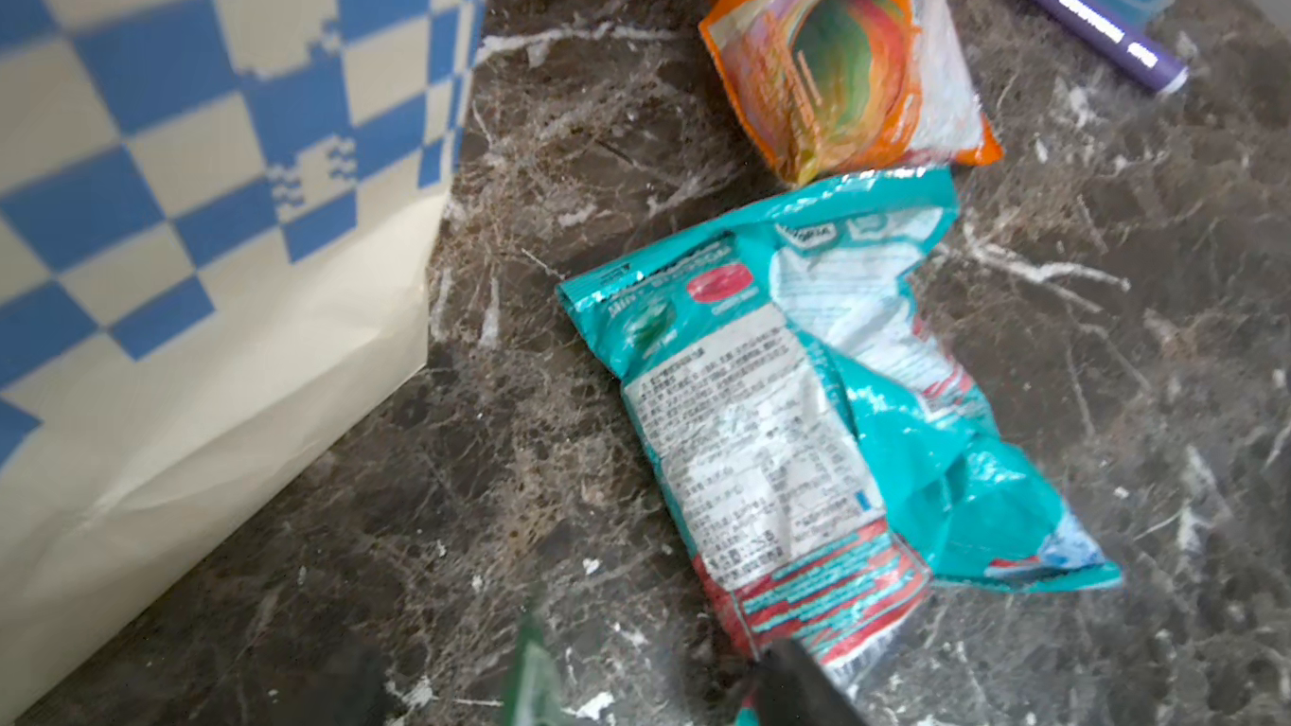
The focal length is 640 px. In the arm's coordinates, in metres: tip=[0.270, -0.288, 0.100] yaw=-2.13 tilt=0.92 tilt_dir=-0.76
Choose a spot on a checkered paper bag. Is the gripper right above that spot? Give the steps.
Checkered paper bag: pixel (74, 3)
Where the gripper would land: (488, 650)
Error right in the image ≈ -0.053 m
Error up in the image ≈ 0.046 m
Image right, in the arm's axes = (cos(yaw), sin(yaw)) = (cos(-2.13), sin(-2.13)) = (-0.531, -0.848)
Image up, in the arm's axes = (-sin(yaw), cos(yaw)) = (0.848, -0.531)
Move = error right · image right + error up · image up = -0.053 · (-0.531, -0.848) + 0.046 · (0.848, -0.531) = (0.067, 0.021) m
Target = tip + move = (0.270, -0.288) + (0.067, 0.021) = (0.337, -0.267) m
Length of the move = √(0.067² + 0.021²) = 0.070 m
Lined up (within 0.02 m)? 0.070 ≥ 0.02, so no
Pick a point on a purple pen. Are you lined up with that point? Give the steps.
Purple pen: pixel (1121, 43)
Where the gripper would land: (488, 650)
Error right in the image ≈ 0.313 m
Error up in the image ≈ 0.261 m
Image right, in the arm's axes = (cos(yaw), sin(yaw)) = (cos(-2.13), sin(-2.13)) = (-0.531, -0.848)
Image up, in the arm's axes = (-sin(yaw), cos(yaw)) = (0.848, -0.531)
Move = error right · image right + error up · image up = 0.313 · (-0.531, -0.848) + 0.261 · (0.848, -0.531) = (0.055, -0.404) m
Target = tip + move = (0.270, -0.288) + (0.055, -0.404) = (0.325, -0.692) m
Length of the move = √(0.055² + (-0.404)²) = 0.408 m
Lined up (within 0.02 m)? 0.408 ≥ 0.02, so no
